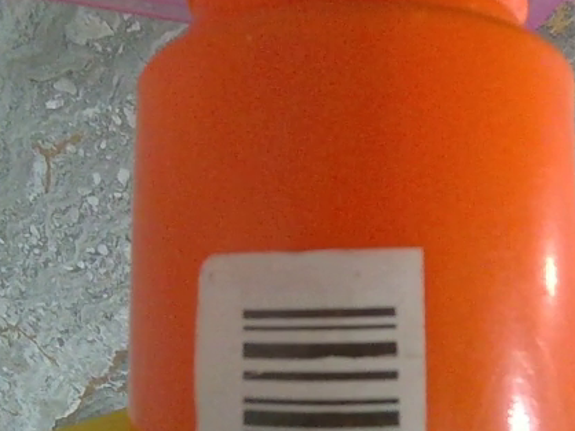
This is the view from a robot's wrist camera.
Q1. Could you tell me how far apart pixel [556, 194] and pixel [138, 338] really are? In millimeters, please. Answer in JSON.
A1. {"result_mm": 51}

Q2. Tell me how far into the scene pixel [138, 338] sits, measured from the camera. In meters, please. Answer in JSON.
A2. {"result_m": 0.065}

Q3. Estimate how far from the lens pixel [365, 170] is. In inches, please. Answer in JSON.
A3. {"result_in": 2.1}

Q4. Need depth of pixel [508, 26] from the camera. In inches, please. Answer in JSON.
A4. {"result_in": 2.3}

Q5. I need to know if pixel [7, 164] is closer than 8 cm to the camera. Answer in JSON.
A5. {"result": false}

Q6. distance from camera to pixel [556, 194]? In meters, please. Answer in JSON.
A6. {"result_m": 0.058}

